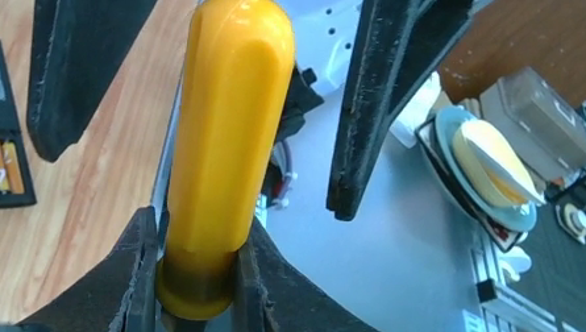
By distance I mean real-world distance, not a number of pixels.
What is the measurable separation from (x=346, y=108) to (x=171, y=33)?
0.57 meters

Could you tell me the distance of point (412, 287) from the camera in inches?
28.78

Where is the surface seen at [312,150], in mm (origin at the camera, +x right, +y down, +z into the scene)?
(21, -19, 718)

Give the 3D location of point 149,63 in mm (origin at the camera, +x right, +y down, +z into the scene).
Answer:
(-153, -109, 588)

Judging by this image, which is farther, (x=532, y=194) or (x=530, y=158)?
(x=530, y=158)

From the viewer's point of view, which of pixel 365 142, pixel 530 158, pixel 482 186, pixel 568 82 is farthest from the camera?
pixel 568 82

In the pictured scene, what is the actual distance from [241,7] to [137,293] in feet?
0.15

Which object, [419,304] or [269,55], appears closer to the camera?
[269,55]

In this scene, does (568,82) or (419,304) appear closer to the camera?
(419,304)

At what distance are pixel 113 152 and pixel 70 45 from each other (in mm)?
406

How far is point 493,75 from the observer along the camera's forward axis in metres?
2.61

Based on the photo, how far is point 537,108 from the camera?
224.3cm

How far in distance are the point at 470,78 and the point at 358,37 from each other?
2.65 metres

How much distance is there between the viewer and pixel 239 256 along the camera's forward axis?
0.11m

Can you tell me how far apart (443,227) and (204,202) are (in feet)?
2.59

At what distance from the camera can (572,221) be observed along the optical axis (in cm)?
372.7

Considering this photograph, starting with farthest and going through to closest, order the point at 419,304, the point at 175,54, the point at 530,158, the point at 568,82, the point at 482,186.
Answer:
the point at 568,82 > the point at 530,158 > the point at 482,186 > the point at 419,304 > the point at 175,54

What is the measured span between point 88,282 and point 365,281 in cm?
60.0

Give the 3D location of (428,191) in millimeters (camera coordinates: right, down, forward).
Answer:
(193, 37, 877)

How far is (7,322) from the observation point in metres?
0.37

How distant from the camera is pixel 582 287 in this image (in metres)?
3.47

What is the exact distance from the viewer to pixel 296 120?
0.51 metres

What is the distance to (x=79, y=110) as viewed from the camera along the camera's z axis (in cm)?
12.2
